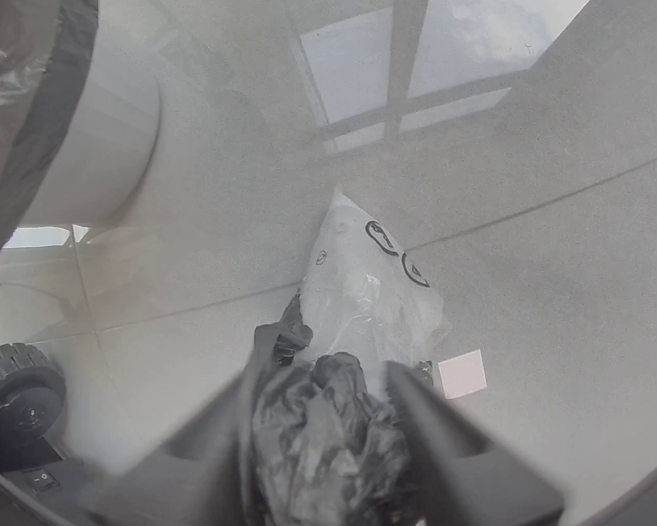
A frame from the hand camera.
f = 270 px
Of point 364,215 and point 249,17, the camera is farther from point 249,17.
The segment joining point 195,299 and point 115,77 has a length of 19.2 cm.
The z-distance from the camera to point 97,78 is 12.6 cm.
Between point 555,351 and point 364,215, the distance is 18.6 cm.
